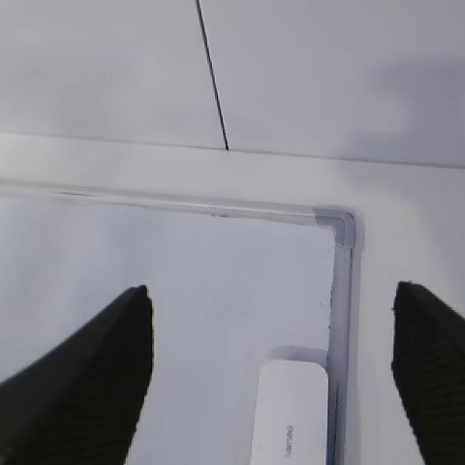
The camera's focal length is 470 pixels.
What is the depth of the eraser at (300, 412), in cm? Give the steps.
Physical size: about 6.0 cm
Opposite edges: (256, 411), (327, 413)
Size in the image = sqrt((327 - 256)^2 + (413 - 411)^2) = 71 px
Distance from the camera = focal length * physical size / size in the image = 470 * 6.0 / 71 = 39.7 cm
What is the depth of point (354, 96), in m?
0.506
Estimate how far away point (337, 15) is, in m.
0.428
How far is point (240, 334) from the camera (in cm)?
47.6
